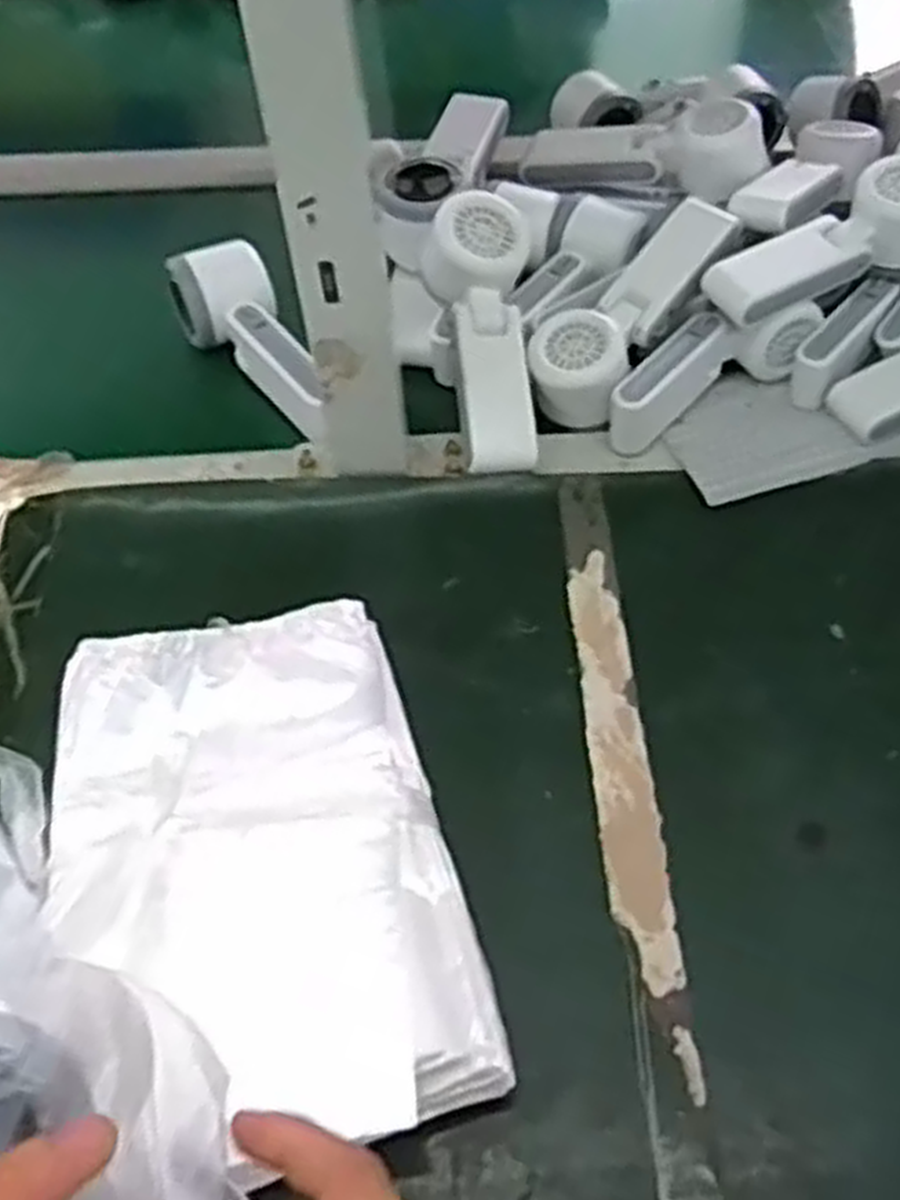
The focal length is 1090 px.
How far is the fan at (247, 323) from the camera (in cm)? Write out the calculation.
Endpoints: (213, 243), (312, 442)
True size ≈ 13.5 cm
Apparent size = sqrt((312 - 213)^2 + (442 - 243)^2) = 222 px
Depth = focal length * true size / apparent size = 1090 * 13.5 / 222 = 66.3 cm
